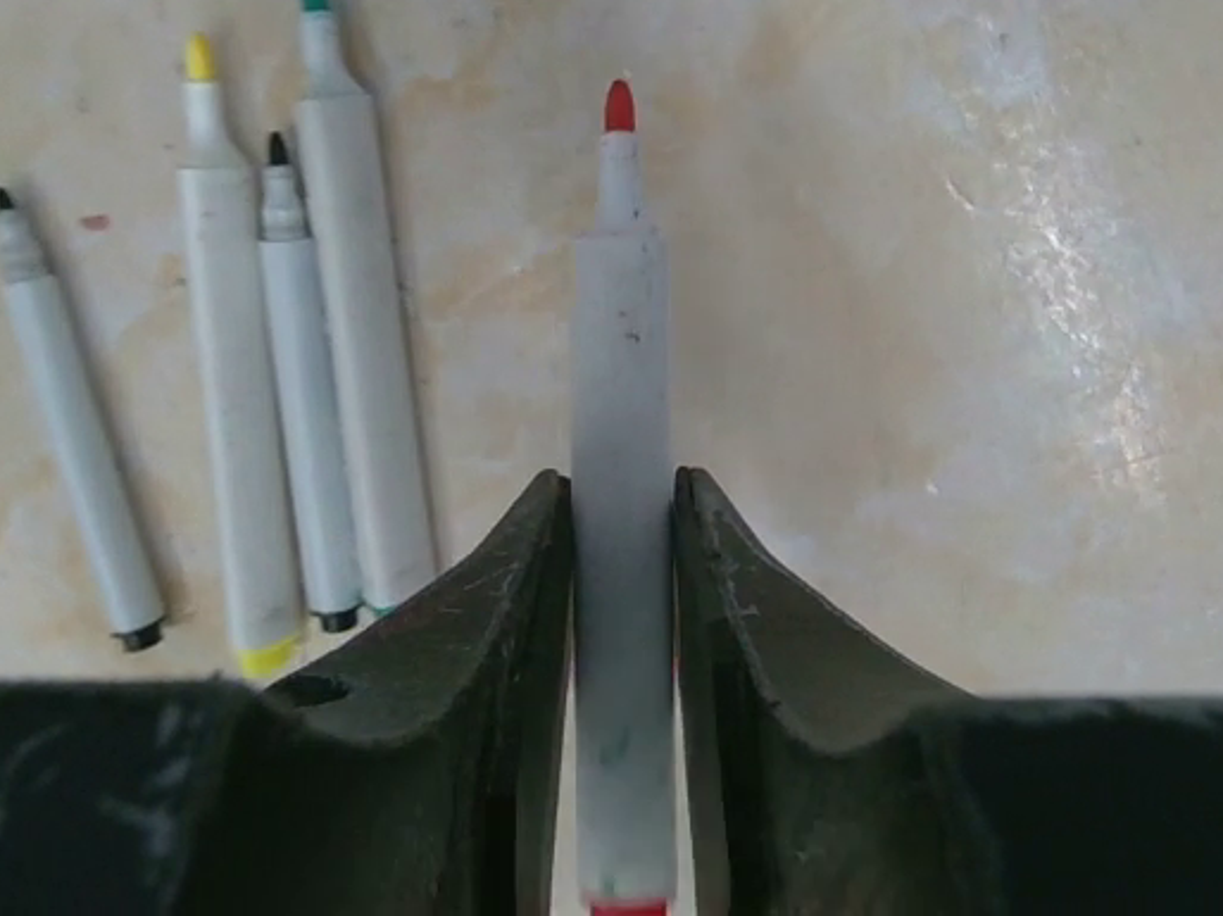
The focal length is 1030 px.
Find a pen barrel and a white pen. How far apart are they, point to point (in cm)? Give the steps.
Pen barrel: pixel (312, 434), depth ≈ 17.5 cm
White pen: pixel (82, 446), depth ≈ 18.3 cm
Gap in the image plane ≈ 4.4 cm
Depth gap = 18.3 - 17.5 = 0.8 cm
Total distance = √(gap in the image plane² + depth gap²) = √(4.4² + 0.8²) = 4.5 cm
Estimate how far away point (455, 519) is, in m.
0.184
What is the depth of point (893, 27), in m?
0.157
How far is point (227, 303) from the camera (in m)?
0.172
